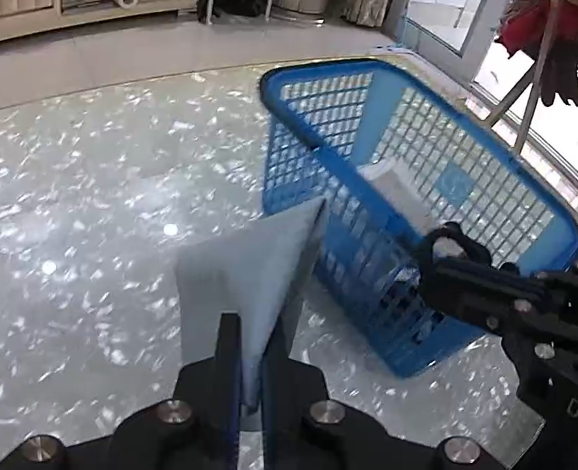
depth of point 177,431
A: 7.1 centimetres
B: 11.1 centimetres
A
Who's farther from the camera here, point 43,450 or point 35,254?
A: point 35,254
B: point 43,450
A
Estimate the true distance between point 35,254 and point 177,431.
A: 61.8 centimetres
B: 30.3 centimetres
B
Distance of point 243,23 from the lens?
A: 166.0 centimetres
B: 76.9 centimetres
A
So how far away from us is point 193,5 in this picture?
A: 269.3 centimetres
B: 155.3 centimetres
B
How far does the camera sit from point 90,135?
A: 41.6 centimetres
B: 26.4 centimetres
A
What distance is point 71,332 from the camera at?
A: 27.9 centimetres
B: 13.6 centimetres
A
